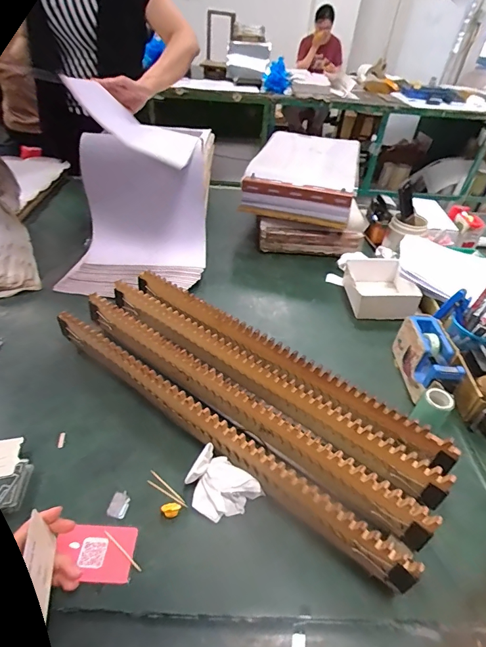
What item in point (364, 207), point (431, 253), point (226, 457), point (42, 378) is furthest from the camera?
point (364, 207)

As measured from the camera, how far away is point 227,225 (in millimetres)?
970

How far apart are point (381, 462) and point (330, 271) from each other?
1.708ft

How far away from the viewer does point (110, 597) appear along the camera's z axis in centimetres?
37.8

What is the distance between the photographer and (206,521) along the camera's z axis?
1.444 feet

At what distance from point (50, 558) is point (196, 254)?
3.162ft

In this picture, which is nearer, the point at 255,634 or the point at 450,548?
the point at 255,634

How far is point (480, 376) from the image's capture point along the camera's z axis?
0.578 m

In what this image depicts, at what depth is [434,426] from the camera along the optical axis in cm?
53.7

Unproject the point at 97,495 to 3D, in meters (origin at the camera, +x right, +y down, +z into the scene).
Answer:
(-0.174, 0.206, 0.448)

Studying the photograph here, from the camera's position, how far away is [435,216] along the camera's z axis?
42.57 inches

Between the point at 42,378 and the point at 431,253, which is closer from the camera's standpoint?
the point at 42,378

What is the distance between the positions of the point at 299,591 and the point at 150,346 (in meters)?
0.364

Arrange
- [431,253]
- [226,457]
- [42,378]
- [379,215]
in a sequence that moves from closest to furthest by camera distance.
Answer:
[226,457] < [42,378] < [431,253] < [379,215]

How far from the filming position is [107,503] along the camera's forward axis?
44.3cm

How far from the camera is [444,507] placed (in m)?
0.462

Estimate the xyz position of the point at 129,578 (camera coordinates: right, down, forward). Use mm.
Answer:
(-118, 265, 390)

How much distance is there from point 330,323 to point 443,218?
638mm

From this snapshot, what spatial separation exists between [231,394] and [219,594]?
0.218 meters

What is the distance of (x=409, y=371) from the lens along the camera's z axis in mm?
611

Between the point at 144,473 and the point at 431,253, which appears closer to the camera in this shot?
the point at 144,473

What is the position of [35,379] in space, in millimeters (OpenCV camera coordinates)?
(-319, 86, 576)

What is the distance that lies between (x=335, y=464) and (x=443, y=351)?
0.276 m
